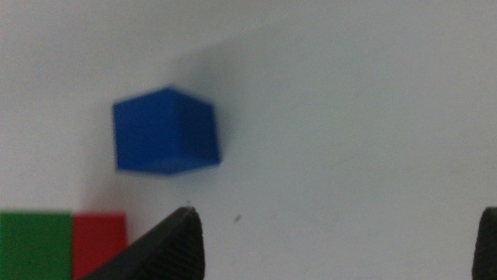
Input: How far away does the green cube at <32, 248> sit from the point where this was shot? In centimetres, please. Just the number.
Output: 26.1
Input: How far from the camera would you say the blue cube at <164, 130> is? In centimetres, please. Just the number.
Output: 29.7
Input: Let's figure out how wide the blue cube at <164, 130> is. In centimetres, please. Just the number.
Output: 7.0
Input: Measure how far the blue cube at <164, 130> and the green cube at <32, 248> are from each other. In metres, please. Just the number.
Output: 0.101
